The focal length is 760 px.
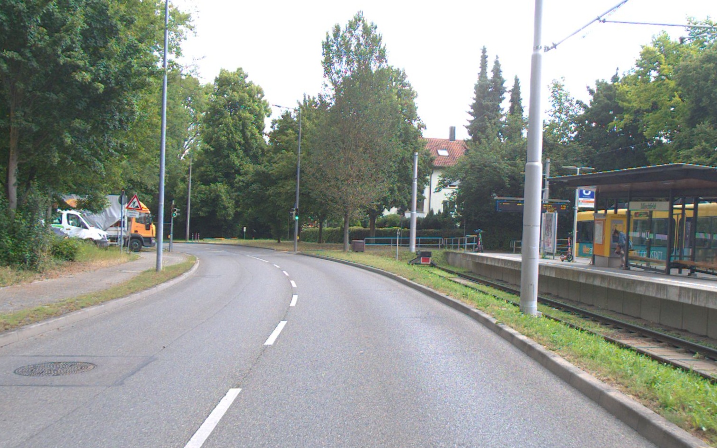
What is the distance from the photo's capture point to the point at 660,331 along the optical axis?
17.3m

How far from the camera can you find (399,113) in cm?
4931

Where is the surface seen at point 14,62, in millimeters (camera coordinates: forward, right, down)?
(20238, -8947, -4004)

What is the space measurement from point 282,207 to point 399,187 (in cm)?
1186

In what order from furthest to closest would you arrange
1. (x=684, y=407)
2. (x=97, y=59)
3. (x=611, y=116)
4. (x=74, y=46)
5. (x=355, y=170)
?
(x=611, y=116), (x=355, y=170), (x=97, y=59), (x=74, y=46), (x=684, y=407)

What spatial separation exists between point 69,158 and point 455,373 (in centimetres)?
1561

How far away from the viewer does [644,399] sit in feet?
22.1

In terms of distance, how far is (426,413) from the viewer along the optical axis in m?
6.65

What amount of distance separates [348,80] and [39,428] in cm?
4316

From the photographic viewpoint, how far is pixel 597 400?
720cm

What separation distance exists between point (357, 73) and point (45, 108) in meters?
31.0

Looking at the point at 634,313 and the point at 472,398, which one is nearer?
the point at 472,398

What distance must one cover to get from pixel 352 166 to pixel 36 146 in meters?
29.7

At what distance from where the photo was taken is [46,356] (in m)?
9.53

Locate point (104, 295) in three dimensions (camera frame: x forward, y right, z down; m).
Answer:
(16.50, -5.43, 1.46)

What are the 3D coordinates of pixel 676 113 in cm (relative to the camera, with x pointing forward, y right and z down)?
(5382, 2265, -752)

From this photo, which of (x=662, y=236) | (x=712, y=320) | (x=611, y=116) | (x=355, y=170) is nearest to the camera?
(x=712, y=320)

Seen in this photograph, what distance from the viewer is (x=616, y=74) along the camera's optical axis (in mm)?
61589

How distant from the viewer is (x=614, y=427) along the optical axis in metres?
6.17

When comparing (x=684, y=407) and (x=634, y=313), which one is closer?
(x=684, y=407)

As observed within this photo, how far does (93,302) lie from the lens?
14865 millimetres

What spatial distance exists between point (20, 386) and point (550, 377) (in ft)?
18.4
